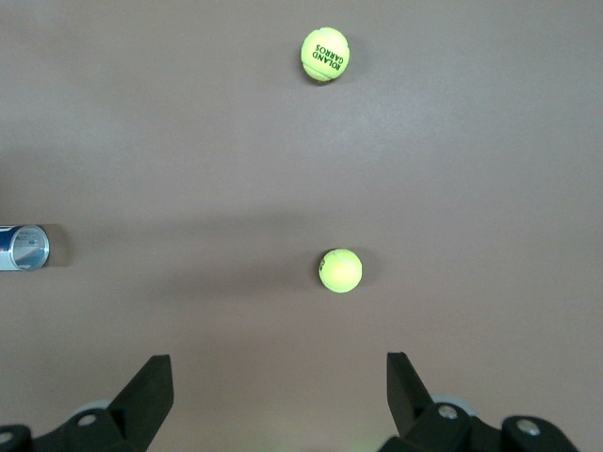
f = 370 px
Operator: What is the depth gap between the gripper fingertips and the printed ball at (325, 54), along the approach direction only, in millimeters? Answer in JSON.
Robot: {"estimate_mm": 366}
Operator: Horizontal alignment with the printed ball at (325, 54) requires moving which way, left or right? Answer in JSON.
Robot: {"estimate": "right"}
